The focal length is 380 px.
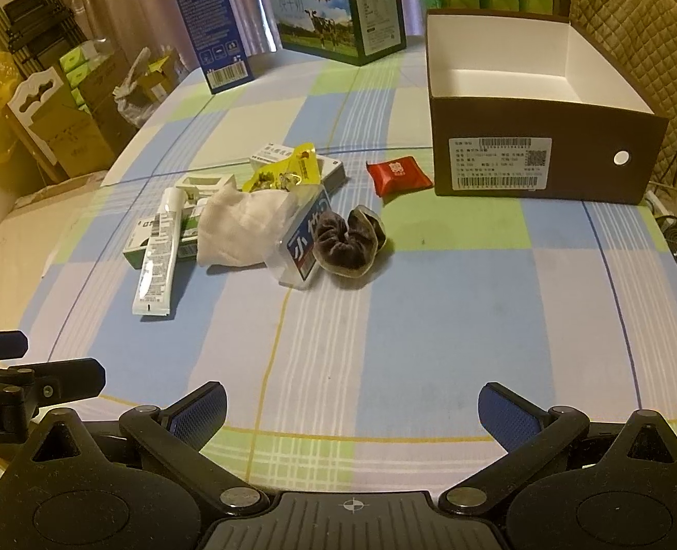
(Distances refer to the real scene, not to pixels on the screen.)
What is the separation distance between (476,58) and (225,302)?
55.1cm

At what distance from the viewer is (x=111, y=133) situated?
1.14 meters

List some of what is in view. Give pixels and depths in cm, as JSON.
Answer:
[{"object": "brown box", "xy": [535, 122], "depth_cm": 29.9}, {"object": "table", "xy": [457, 308], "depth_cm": 30.7}]

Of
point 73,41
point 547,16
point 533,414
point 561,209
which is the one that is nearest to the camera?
point 533,414

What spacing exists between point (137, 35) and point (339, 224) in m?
1.87

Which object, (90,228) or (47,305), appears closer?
(47,305)

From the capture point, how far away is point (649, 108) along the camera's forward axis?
0.911 ft

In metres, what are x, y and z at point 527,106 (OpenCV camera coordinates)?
(0.164, -0.151, 0.288)

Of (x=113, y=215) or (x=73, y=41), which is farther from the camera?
(x=73, y=41)

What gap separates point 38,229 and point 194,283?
1205mm

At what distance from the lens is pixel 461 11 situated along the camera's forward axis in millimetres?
488

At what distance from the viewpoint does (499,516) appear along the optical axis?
53mm

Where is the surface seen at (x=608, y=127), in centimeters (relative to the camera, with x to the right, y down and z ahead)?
(25.0, -14.2, 27.9)

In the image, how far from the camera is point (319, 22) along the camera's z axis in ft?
2.08

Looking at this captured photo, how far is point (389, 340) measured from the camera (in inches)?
11.86

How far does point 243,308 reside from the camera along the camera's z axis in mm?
350

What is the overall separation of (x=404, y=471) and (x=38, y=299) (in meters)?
0.52

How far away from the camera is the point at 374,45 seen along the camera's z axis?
62.9 cm
